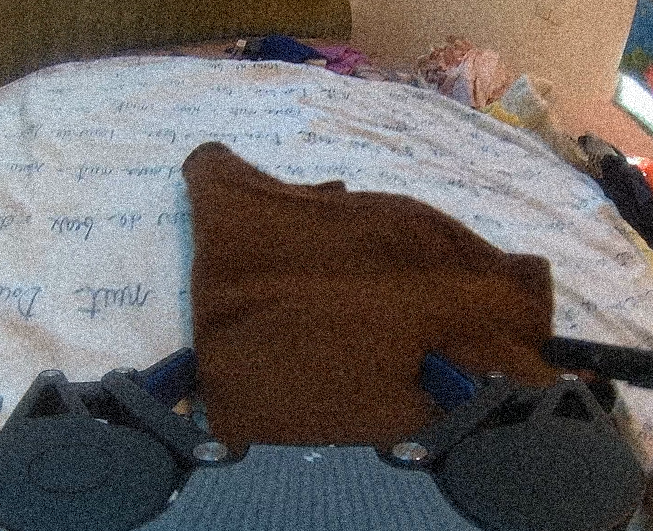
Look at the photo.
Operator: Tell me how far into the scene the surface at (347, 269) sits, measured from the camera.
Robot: 17.8 cm
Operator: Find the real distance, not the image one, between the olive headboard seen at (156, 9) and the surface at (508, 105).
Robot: 105.9 cm
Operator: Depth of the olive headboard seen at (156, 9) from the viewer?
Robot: 70.9 cm
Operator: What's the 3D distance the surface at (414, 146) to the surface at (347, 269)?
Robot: 28.5 cm
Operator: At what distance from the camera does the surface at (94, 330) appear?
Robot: 13.0 cm
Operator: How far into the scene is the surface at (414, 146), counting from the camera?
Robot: 39.8 cm
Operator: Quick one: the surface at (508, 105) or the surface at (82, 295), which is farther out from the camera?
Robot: The surface at (508, 105)
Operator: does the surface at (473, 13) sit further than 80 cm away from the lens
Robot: Yes
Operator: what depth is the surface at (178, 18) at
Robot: 80.5 cm
